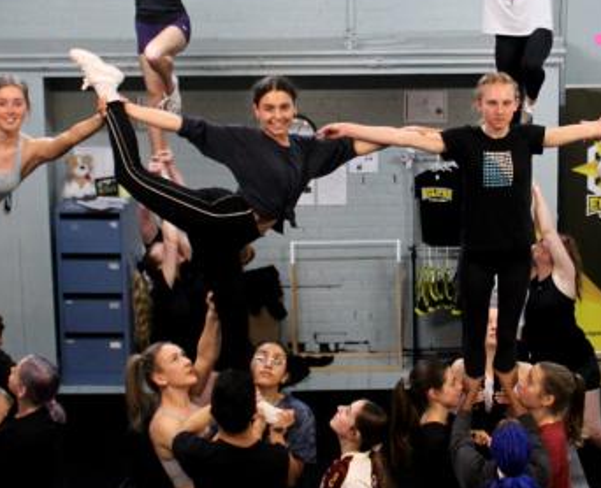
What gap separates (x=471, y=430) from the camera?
550cm

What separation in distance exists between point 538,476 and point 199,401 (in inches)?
72.8

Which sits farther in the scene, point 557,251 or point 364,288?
point 364,288

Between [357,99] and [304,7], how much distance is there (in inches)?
33.5

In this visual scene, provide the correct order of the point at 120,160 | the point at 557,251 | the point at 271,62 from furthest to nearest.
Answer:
the point at 271,62, the point at 557,251, the point at 120,160

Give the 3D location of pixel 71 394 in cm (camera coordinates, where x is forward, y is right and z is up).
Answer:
(1056, -177, -116)

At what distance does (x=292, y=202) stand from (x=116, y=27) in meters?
6.31

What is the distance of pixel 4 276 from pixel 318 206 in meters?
2.60

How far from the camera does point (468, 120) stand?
11.2m

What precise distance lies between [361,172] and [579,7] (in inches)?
87.5

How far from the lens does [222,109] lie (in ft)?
36.8

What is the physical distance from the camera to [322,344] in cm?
1134

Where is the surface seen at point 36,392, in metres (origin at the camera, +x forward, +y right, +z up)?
(5.60, -1.08, -0.61)

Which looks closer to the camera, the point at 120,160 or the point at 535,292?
the point at 120,160

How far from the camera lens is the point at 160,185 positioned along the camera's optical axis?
5008 mm

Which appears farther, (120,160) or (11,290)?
(11,290)

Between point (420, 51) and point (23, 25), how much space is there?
332 cm

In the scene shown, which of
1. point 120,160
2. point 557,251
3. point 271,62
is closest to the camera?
point 120,160

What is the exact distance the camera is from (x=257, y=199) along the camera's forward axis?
510cm

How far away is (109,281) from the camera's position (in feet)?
34.6

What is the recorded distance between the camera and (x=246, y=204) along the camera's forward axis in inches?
200

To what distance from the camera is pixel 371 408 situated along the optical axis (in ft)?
17.2

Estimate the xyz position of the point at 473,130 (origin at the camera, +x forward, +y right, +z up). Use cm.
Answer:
(522, 66, 43)
